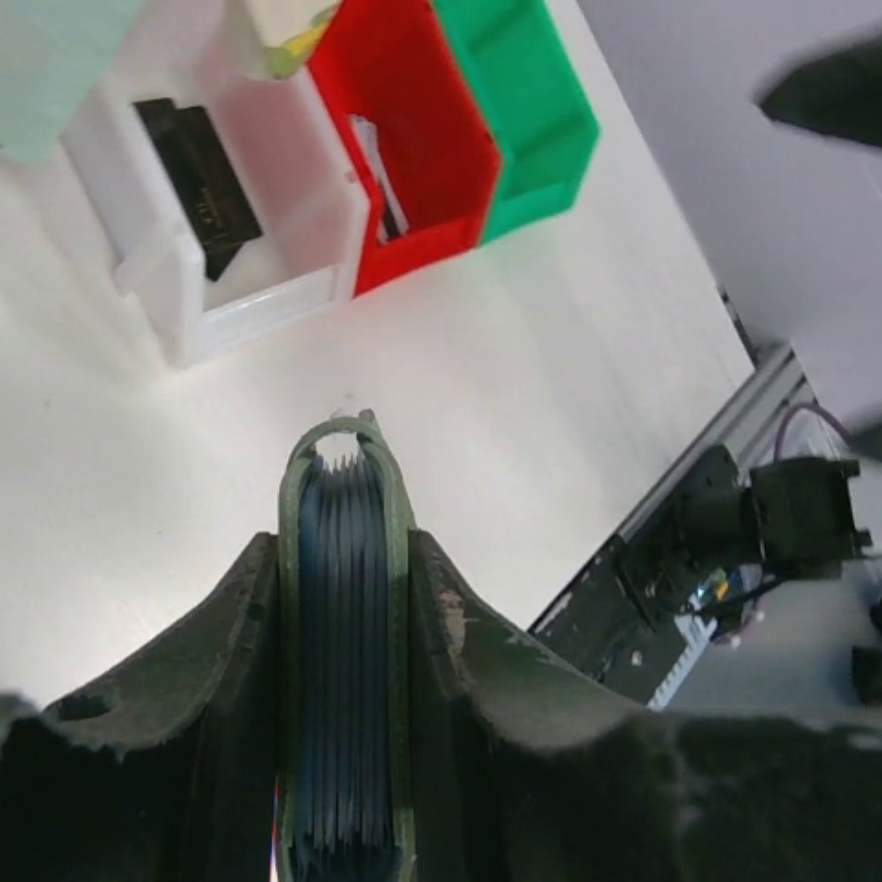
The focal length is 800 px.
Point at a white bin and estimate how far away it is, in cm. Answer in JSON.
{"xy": [155, 237], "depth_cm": 37.1}
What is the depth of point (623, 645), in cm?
59.2
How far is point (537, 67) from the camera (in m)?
0.58
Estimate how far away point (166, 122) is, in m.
0.45
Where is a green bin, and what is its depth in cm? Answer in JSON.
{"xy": [544, 188], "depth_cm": 57.5}
